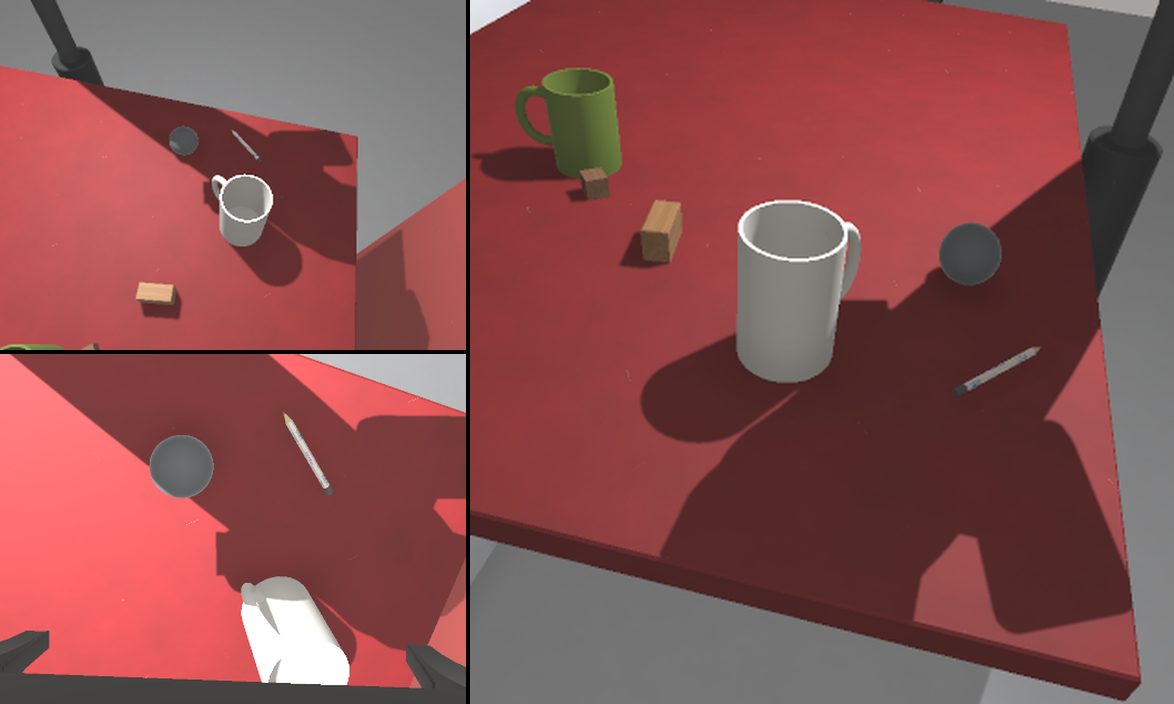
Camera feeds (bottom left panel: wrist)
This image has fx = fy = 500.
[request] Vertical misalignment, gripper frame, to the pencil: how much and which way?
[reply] Shift 2.0 inches up to line up.
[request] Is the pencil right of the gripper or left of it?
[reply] For the pencil, it's right.
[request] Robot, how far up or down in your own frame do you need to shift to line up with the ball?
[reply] 1.7 inches up.
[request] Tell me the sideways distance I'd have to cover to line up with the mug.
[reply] 1.0 inches right, approximately.
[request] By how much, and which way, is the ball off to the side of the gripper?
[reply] Looks like 2.6 inches left.
